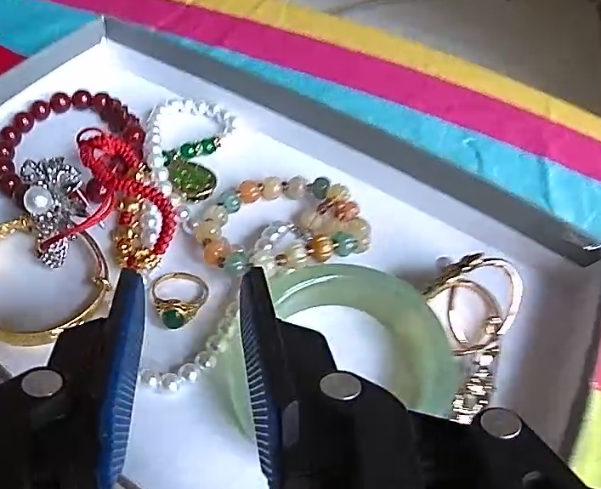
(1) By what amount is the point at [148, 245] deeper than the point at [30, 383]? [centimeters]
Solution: 12.7
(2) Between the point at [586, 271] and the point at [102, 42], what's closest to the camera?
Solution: point at [586, 271]
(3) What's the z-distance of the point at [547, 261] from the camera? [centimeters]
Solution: 21.7
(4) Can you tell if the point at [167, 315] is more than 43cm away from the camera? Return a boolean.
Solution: false
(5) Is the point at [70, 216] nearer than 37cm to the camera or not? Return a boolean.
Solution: true
